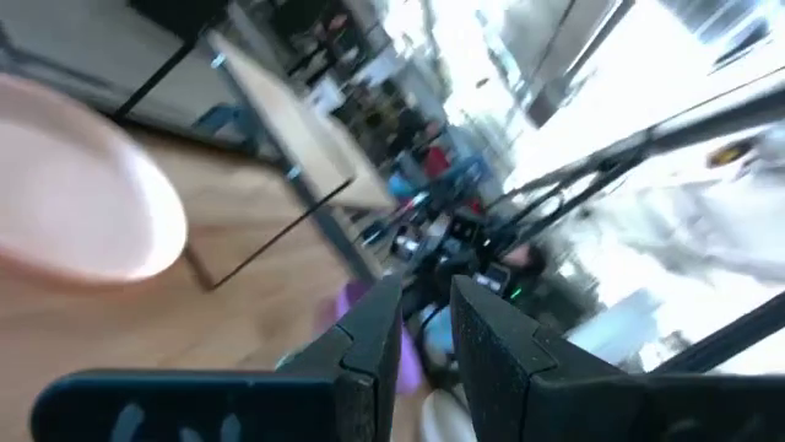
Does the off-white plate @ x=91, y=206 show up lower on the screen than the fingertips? no
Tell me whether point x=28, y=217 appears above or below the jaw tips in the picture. above
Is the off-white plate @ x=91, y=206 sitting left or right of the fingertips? left
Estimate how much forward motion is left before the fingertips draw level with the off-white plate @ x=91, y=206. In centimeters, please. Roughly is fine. 21
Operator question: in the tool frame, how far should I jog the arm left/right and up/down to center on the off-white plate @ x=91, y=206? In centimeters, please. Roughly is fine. left by 26, down by 4
